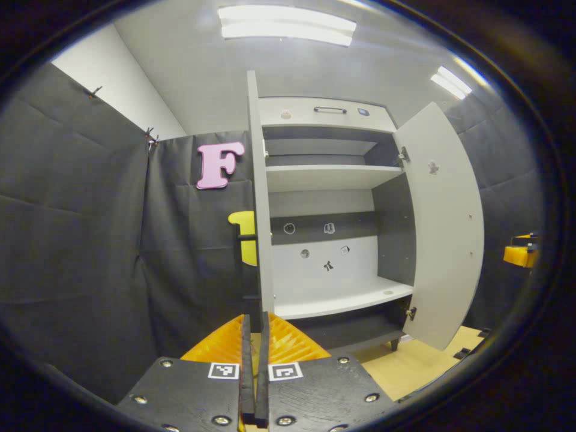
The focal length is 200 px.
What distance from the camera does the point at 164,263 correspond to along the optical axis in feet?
1.53

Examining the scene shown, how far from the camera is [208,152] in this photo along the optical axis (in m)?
0.50

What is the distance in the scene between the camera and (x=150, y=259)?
46.1 cm

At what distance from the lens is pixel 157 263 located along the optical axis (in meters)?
0.46

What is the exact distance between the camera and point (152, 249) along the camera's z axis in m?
0.47

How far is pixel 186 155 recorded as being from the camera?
0.50 metres
